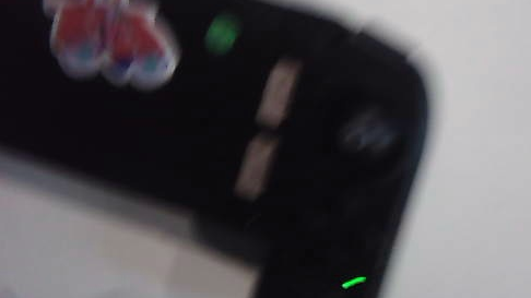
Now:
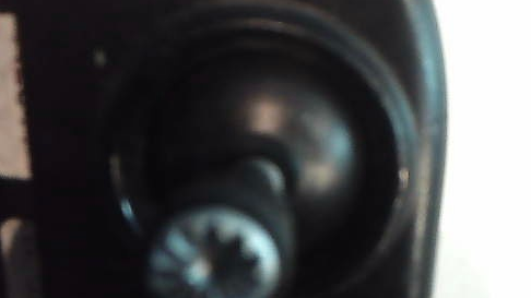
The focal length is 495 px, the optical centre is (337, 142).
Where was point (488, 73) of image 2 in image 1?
[508, 149]
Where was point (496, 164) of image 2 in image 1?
[504, 197]
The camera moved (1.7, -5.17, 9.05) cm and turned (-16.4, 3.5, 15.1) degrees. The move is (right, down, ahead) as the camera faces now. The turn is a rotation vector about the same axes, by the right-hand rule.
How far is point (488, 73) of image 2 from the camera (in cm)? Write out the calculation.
Same point in image 1: (508, 149)
Lens distortion: small
Corrected for the turn = (508, 149) rotated by (16.4, -3.5, -15.1) degrees = (459, -36)
Shift in y = -36 − 73 = -109 px
Pixels from centre = -36 − 142 = -178 px
Depth = (focal length × move down − pixels from centre × move ahead) / shift = (495 × (-5.17) − (-178) × 9.05) / (-109) = (-2559.15 − (-1610.9)) / (-109) = -948.25 / (-109) = 8.7 cm
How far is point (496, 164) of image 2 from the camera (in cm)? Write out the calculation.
Same point in image 1: (504, 197)
Lens distortion: small
Corrected for the turn = (504, 197) rotated by (16.4, -3.5, -15.1) degrees = (464, 14)
Shift in y = 14 − 164 = -150 px
Pixels from centre = 14 − 142 = -128 px
Depth = (focal length × move down − pixels from centre × move ahead) / shift = (495 × (-5.17) − (-128) × 9.05) / (-150) = (-2559.15 − (-1158.4)) / (-150) = -1400.75 / (-150) = 9.3 cm
